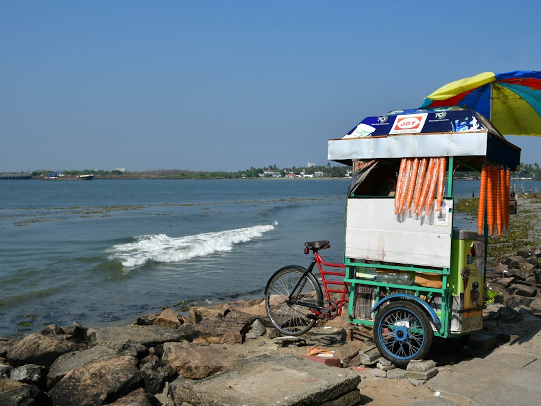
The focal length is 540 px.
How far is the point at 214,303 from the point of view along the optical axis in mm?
13438

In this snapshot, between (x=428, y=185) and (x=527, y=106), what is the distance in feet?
9.91

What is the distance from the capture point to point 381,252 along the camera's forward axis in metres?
6.61

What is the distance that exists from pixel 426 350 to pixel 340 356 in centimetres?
100

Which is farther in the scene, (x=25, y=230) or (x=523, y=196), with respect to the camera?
(x=523, y=196)

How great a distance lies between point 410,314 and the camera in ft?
21.1

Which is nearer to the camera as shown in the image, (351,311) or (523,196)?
(351,311)

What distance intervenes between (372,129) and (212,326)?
3.97 m

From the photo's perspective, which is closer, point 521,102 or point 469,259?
point 469,259

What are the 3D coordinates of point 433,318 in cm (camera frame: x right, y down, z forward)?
(188, 134, 621)

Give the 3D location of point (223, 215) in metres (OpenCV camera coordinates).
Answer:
(-4.16, 1.11, 47.54)

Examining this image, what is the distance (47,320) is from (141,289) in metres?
3.65

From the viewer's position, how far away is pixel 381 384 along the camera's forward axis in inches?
227

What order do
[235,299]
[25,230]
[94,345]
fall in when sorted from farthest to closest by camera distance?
[25,230] > [235,299] > [94,345]

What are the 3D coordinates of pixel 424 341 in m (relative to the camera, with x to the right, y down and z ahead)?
(1.77, 1.60, 6.21)

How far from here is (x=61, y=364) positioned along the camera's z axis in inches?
275

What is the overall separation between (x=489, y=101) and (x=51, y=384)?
7164mm

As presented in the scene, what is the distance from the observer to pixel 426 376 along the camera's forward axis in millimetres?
5759

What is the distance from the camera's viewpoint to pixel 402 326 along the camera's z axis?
642cm

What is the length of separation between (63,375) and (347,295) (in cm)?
371

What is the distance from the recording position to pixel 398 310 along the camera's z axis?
6.48 metres

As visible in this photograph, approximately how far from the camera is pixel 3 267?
63.7 ft

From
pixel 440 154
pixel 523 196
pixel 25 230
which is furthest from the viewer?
pixel 523 196
